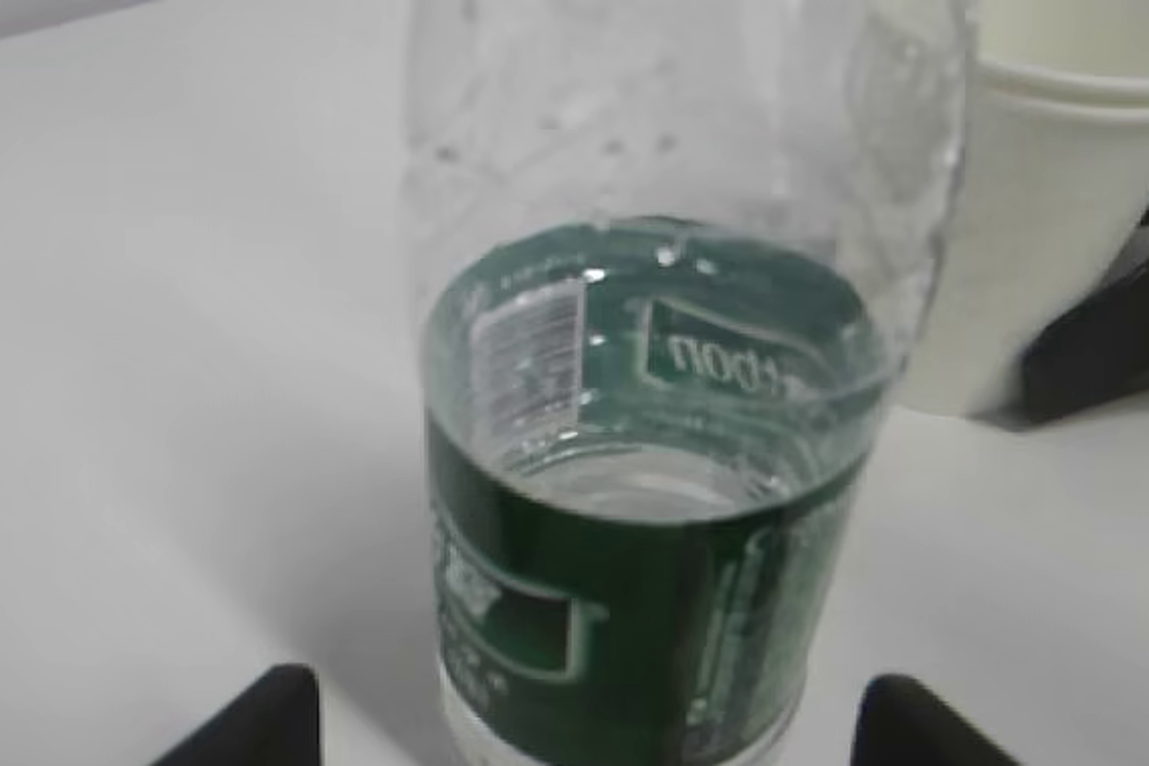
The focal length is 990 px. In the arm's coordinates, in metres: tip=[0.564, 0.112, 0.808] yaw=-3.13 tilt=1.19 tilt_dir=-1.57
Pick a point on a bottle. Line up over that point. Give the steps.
Bottle: at (649, 587)
Spot straight below the gripper: (595, 713)
Gap right in the image ≈ 0.005 m
Gap up in the image ≈ 0.004 m
Image right, in the arm's axes = (cos(yaw), sin(yaw)) = (cos(-3.13), sin(-3.13)) = (-1.000, -0.012)
Image up, in the arm's axes = (-sin(yaw), cos(yaw)) = (0.012, -1.000)
Move = gap right * image right + gap up * image up = 0.005 * (-1.000, -0.012) + 0.004 * (0.012, -1.000) = (-0.005, -0.004) m
New position = tip + move = (0.564, 0.112) + (-0.005, -0.004) = (0.559, 0.108) m
Length of the move = sqrt((-0.005)^2 + (-0.004)^2) = 0.006 m
Already lined up (within 0.02 m)? 0.006 < 0.02, so yes
